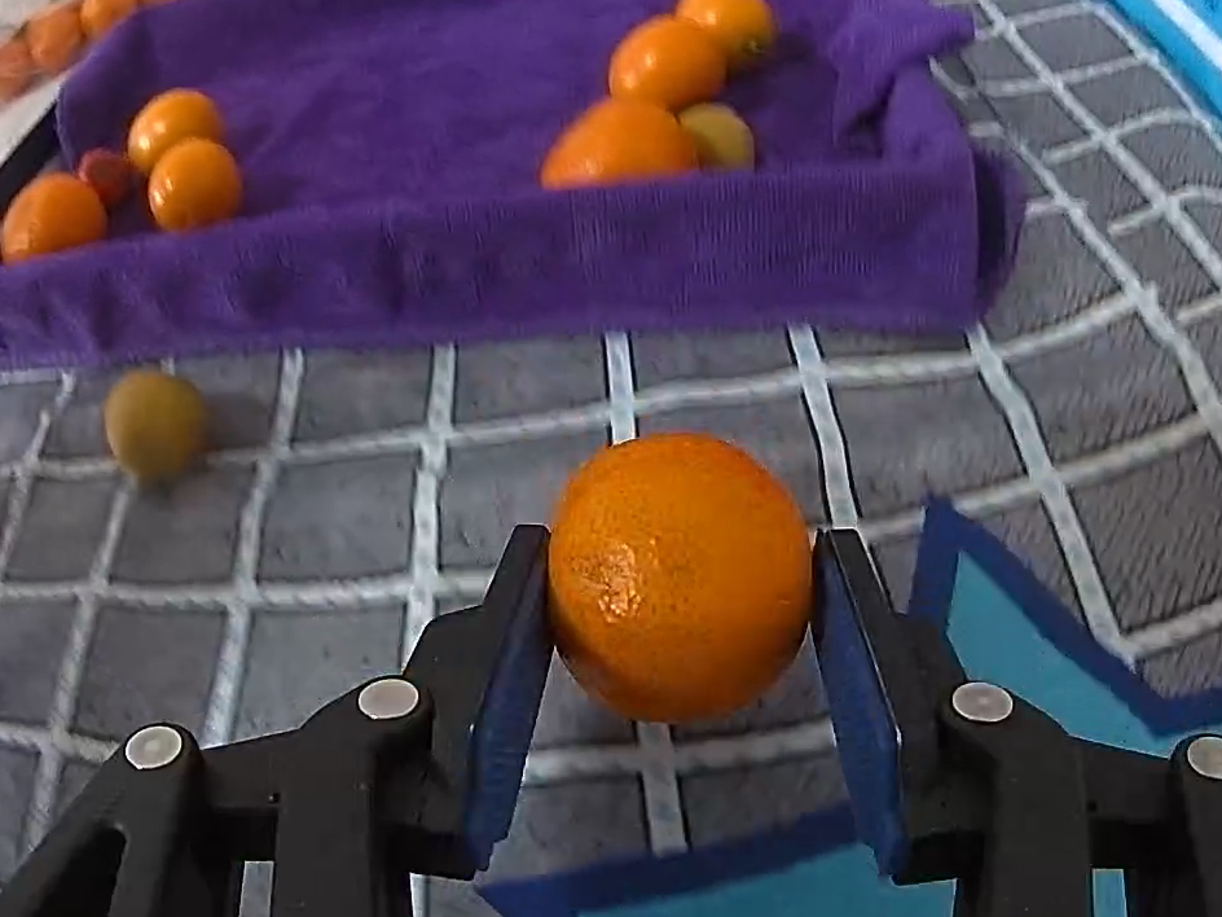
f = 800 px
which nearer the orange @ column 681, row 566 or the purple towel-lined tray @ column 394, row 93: orange
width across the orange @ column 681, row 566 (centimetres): 3.6
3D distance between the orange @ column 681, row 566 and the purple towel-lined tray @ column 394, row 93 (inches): 9.2
